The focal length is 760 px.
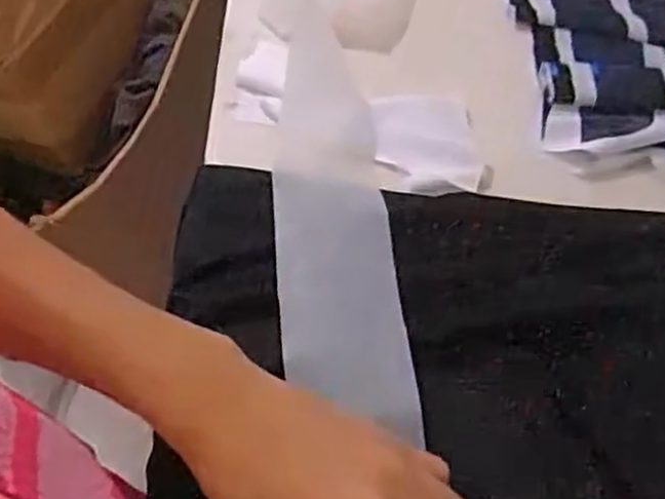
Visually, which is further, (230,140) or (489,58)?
(489,58)

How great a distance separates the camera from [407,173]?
18.92 inches

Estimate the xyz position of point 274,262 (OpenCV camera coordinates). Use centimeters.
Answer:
(-3.3, 0.7, 42.8)

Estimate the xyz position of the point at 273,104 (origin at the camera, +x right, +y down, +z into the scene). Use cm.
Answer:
(-3.8, -9.4, 49.9)

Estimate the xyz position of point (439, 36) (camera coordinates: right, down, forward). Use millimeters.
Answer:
(76, -151, 548)

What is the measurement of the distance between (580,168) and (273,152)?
197 mm

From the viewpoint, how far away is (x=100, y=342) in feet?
1.041

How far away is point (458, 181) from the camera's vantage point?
18.69 inches

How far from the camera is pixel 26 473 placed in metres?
0.261

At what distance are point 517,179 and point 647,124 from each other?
97mm

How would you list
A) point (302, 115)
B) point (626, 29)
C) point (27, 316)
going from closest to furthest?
point (27, 316) → point (302, 115) → point (626, 29)

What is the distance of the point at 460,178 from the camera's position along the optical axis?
47.5 cm

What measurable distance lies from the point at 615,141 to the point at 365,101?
0.162 meters

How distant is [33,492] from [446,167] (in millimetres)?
311

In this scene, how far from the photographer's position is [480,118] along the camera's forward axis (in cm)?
50.5

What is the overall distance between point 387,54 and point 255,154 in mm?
126

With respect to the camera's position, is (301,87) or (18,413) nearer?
(18,413)

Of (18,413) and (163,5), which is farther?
(163,5)

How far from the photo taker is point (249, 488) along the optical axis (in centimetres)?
29.9

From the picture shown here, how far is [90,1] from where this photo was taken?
108.2 cm

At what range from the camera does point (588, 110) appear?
52.5 centimetres

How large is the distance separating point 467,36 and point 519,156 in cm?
11.2

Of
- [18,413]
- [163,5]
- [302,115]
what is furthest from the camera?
[163,5]
